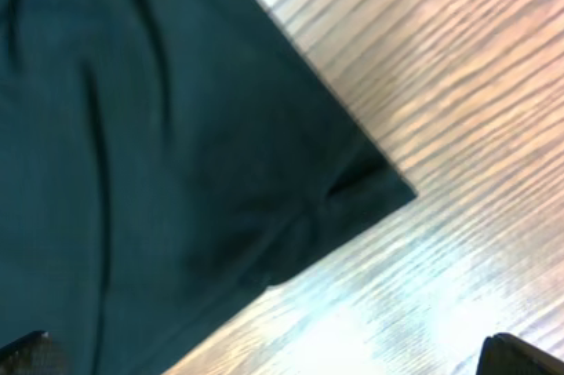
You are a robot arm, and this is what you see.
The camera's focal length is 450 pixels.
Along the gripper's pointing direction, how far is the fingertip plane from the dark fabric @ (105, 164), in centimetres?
17.0 centimetres
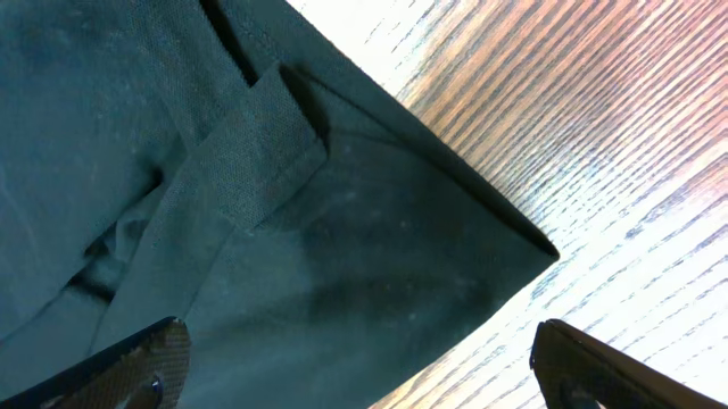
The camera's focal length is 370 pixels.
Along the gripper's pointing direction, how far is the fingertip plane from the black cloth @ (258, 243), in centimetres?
7.5 centimetres
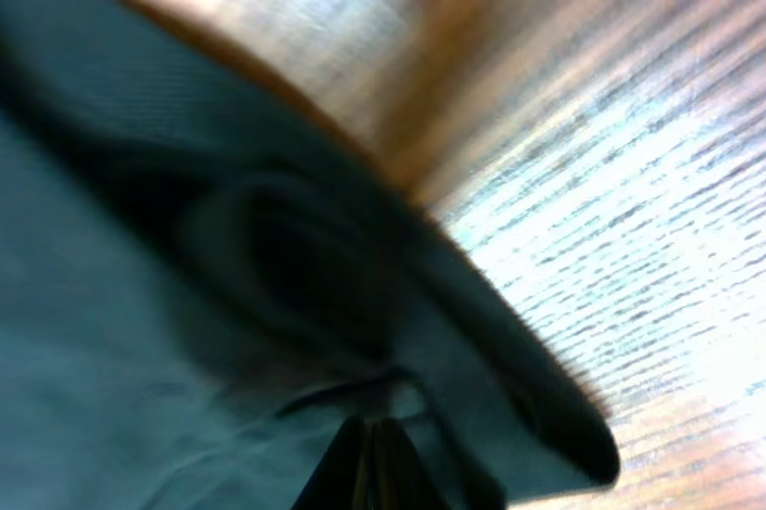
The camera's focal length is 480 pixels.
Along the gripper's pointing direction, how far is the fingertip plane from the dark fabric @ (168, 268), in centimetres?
1.3 centimetres
